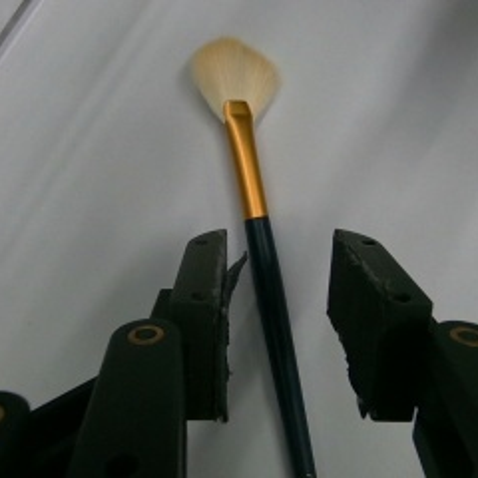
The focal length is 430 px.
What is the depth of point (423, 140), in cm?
13.7
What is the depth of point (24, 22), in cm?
13.3
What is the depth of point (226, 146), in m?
0.133
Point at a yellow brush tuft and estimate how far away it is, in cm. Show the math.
Pixel: (236, 74)
Endpoints: (203, 48), (264, 108)
Span in the image = sqrt((264 - 203)^2 + (108 - 48)^2) = 86 px
Real span ≈ 2.5 cm
Depth = focal length * real span / span in the image = 430 * 2.5 / 86 = 12.5 cm
